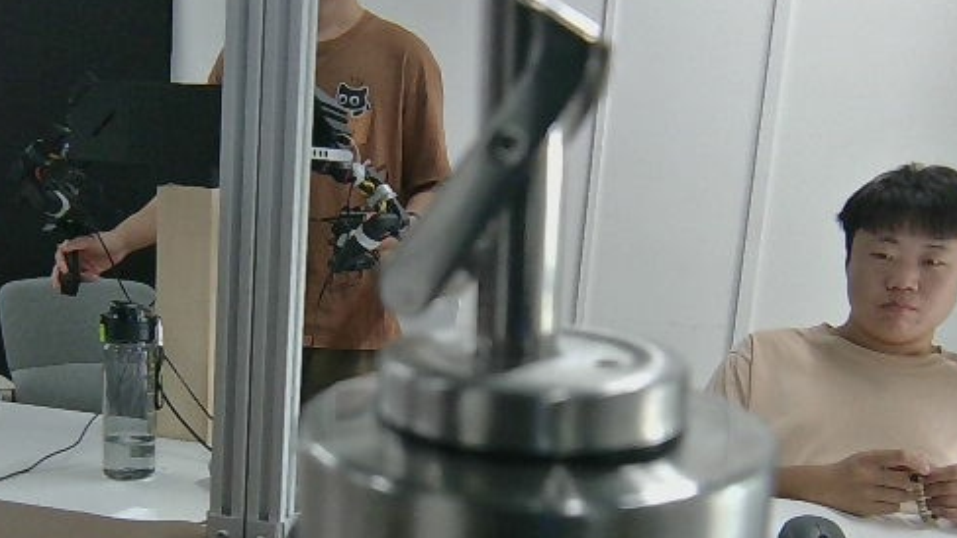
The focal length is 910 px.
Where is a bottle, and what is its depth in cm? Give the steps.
Position in the image: (128, 326)
Edges: (130, 303), (130, 478)
Apparent span = 478 - 303 = 175 px
True span ≈ 23.6 cm
Distance from the camera = focal length * true span / apparent span = 910 * 23.6 / 175 = 122.7 cm
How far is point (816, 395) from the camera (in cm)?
147.2
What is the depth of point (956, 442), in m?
1.395
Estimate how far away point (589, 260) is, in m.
2.536
